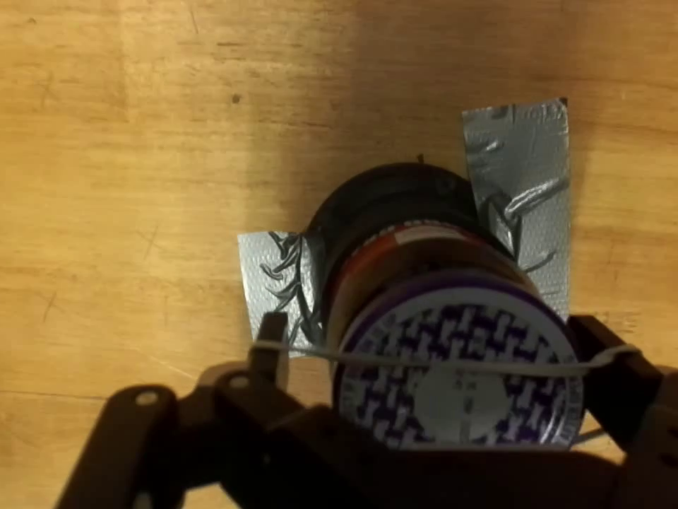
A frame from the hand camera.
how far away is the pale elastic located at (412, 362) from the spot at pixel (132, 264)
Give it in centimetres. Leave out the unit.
18.0
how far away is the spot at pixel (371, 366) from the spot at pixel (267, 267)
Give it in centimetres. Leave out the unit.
13.3
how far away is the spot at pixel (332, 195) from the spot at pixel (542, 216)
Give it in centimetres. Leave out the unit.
10.1
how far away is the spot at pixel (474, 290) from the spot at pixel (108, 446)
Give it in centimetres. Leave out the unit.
9.2
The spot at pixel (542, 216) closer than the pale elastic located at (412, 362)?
No.
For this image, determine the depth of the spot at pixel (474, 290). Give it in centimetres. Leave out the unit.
13.6
